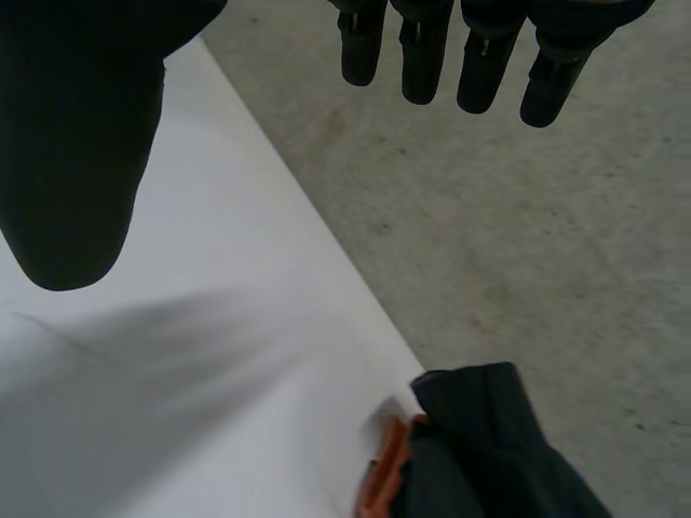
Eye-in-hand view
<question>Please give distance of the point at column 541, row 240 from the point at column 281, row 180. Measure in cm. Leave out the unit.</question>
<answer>38.7</answer>
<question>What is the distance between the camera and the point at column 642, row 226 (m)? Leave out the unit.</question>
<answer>0.557</answer>
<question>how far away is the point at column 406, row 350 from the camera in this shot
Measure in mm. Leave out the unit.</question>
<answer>647</answer>
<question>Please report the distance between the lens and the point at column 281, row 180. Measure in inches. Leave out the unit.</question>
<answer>25.4</answer>
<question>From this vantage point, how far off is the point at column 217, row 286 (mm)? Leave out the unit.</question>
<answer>340</answer>
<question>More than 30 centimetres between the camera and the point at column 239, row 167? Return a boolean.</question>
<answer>True</answer>
